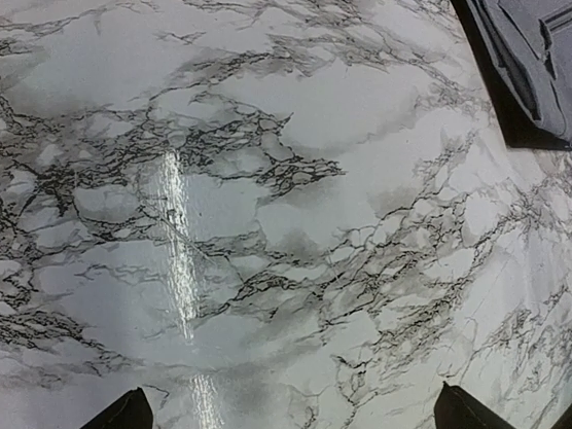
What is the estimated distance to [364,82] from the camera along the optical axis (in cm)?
28.1

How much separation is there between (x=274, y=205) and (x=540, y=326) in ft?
1.269

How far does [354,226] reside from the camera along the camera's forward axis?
0.250 metres

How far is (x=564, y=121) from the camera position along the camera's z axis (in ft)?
1.224

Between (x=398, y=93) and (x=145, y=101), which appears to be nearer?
(x=145, y=101)

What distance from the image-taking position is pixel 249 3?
24.9cm

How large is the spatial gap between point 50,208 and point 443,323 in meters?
0.310

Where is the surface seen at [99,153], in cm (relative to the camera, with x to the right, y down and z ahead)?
(-11.2, -3.8, 18.7)

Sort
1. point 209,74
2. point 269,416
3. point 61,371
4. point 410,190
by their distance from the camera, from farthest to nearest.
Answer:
point 410,190
point 209,74
point 269,416
point 61,371

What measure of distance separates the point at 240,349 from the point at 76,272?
10.9 cm

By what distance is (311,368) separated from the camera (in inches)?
8.56

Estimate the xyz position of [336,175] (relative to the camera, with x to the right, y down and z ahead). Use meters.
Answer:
(0.037, -0.029, 0.251)

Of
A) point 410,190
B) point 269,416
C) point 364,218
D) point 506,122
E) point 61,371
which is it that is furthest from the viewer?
point 506,122

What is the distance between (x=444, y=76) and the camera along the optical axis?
0.334 metres

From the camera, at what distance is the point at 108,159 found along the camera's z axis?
0.620 feet

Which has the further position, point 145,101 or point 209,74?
point 209,74

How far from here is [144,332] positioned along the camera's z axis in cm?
18.1

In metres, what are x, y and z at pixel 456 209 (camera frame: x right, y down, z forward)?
(0.161, -0.006, 0.301)

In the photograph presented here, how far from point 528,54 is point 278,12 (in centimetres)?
35.0

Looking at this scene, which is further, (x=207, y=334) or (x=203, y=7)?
(x=203, y=7)

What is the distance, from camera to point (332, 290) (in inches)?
9.20

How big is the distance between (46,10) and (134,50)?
82 millimetres

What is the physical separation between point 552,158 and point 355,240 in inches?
16.89
